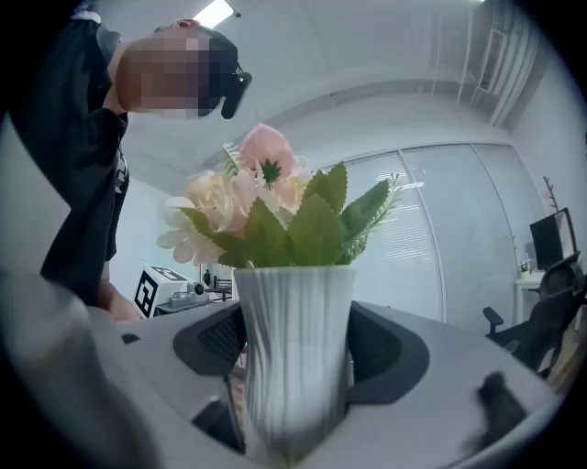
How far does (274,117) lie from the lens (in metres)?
1.792

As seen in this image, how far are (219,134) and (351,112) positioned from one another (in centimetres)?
213.2

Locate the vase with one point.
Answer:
(295, 357)

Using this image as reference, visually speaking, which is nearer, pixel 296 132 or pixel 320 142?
pixel 320 142

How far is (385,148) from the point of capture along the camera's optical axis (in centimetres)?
122.5

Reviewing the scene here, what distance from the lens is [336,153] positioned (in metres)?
1.462

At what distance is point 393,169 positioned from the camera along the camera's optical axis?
1.182 metres

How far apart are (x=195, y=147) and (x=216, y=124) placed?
2.224ft

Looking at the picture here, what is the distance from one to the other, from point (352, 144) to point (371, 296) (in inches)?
64.33

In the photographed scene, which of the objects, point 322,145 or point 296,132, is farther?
point 296,132

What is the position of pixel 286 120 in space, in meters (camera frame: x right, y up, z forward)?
(-0.127, 1.821, 1.865)

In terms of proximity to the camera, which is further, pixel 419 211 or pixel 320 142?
pixel 320 142

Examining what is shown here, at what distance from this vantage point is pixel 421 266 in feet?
2.987

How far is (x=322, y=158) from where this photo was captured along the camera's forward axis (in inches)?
59.89

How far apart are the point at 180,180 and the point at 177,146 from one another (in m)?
0.722

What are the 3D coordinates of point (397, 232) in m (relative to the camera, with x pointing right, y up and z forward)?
(0.914, 0.010, 1.063)

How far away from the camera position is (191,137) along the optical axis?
190.4 cm

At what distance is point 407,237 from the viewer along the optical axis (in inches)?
39.86
